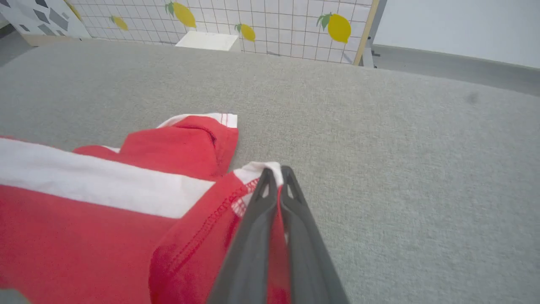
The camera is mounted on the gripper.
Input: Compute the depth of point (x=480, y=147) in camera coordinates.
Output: 0.211m
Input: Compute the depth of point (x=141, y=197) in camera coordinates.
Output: 0.140m
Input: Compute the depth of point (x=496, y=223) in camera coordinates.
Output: 0.164m
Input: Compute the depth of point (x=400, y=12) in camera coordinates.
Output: 0.764m
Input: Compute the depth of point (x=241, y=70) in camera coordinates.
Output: 0.309m
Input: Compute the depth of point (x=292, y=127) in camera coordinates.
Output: 0.232m
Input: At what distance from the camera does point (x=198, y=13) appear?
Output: 0.800m
